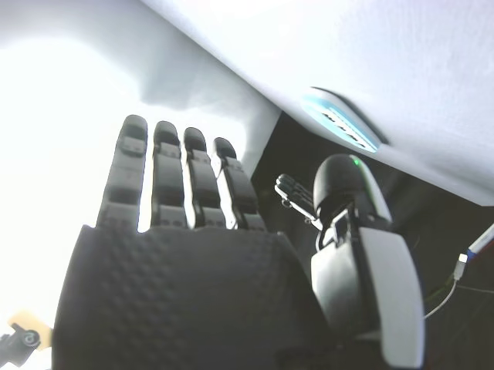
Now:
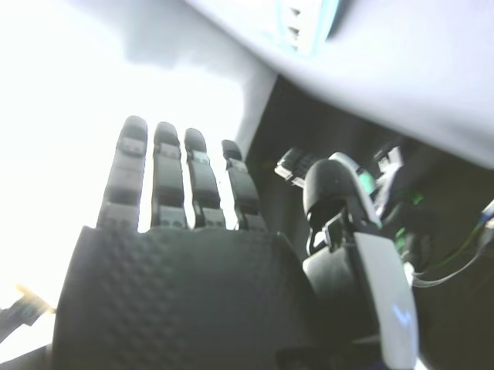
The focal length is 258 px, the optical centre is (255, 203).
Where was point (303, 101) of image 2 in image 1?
[303, 137]
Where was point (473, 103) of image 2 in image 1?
[461, 154]
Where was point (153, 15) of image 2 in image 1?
[171, 59]
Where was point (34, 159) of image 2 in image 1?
[48, 184]
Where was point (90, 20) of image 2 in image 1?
[114, 62]
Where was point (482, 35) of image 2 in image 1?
[465, 105]
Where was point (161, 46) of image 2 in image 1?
[176, 86]
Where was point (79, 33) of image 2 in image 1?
[103, 73]
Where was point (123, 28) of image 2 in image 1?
[143, 70]
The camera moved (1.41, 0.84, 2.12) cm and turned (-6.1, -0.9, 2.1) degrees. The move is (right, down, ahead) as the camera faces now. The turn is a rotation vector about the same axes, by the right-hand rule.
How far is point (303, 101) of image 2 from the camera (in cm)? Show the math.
Same point in image 1: (303, 137)
Lens distortion: small
Without the rotation = (303, 137) rotated by (6.1, 0.9, -2.1) degrees = (306, 105)
Parallax in y = 105 - 101 = 4 px, too small to triangulate
Estimated depth ≈ 89.7 cm
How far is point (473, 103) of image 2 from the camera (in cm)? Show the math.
Same point in image 1: (461, 154)
Lens distortion: too large to triangulate
Estimated depth ≈ 26.8 cm
